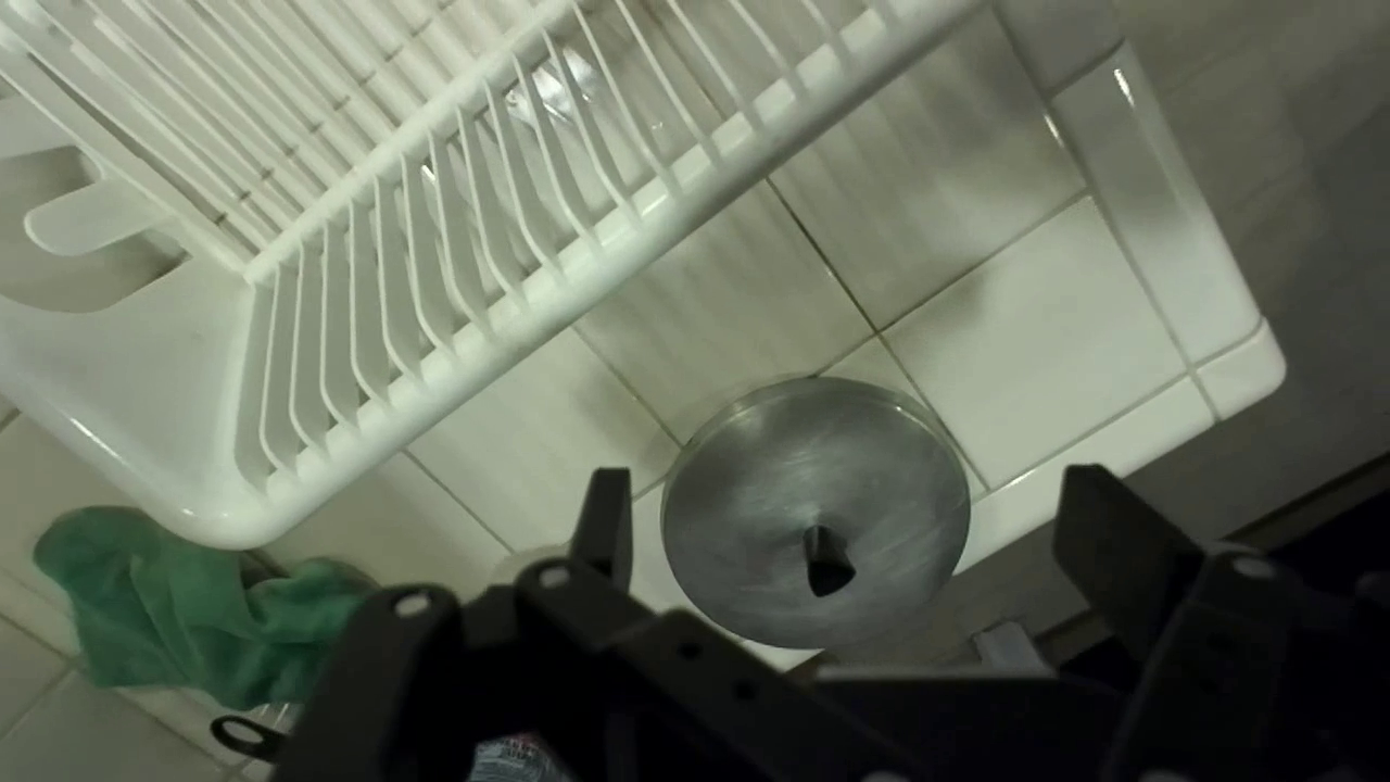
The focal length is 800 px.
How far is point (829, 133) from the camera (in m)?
0.335
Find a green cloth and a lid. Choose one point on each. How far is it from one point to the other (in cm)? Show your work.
Green cloth: at (197, 608), depth ~ 40.4 cm
Lid: at (798, 479), depth ~ 37.8 cm
Difference in the image plane ~ 30.9 cm
Depth difference = 40.4 - 37.8 = 2.6 cm
Distance = sqrt(difference in the image plane**2 + depth difference**2) = sqrt(30.9**2 + 2.6**2) = 31.0 cm
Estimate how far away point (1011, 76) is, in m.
0.326
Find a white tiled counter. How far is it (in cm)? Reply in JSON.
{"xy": [1032, 337], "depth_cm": 37.5}
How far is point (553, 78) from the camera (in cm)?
32.0
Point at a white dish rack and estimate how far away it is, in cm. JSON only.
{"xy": [592, 273], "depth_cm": 24.8}
